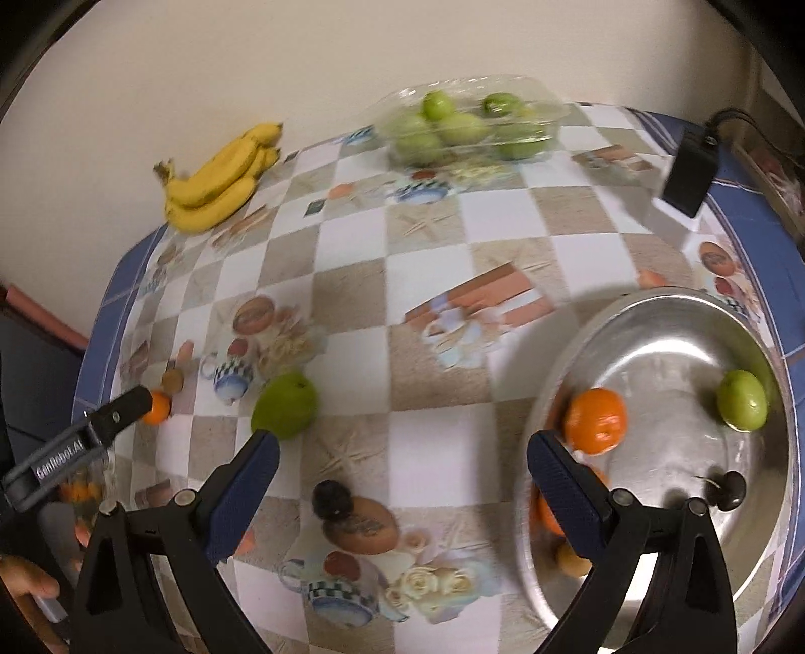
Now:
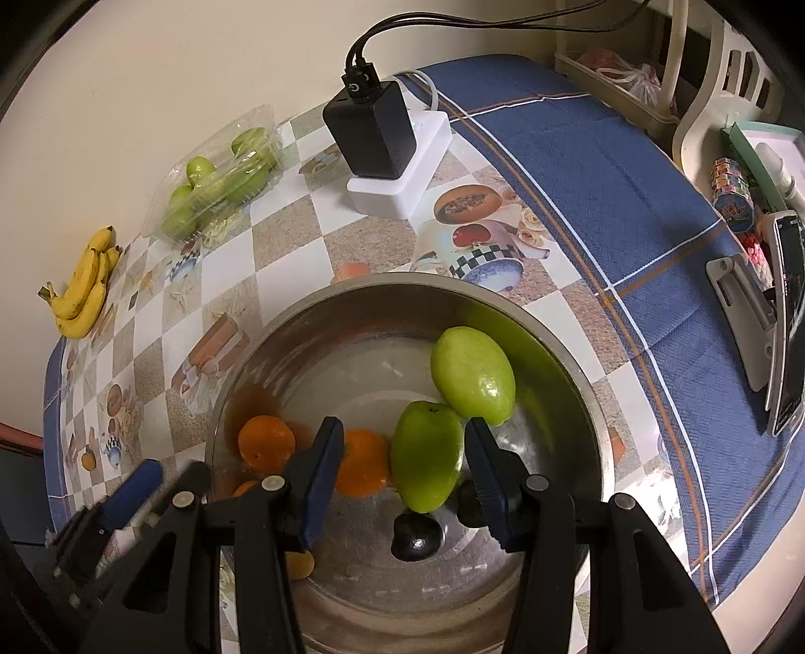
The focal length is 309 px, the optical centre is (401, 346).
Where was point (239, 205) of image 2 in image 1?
[505, 160]
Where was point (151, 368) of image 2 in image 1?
[356, 291]
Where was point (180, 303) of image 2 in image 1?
[424, 230]
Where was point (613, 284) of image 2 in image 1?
[784, 355]
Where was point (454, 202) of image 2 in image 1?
[709, 254]
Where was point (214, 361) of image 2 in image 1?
[496, 311]
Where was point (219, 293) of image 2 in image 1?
[497, 239]
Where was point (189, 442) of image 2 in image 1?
[429, 401]
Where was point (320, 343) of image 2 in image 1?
[648, 333]
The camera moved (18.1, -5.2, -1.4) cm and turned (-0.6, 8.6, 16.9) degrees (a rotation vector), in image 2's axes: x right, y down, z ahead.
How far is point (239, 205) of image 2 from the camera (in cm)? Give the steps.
In image 1: (505, 160)
Lens distortion: too large to triangulate
Estimated depth: about 27.6 cm
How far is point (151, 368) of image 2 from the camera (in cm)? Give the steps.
In image 1: (356, 291)
Lens distortion: too large to triangulate
Estimated depth: about 24.6 cm
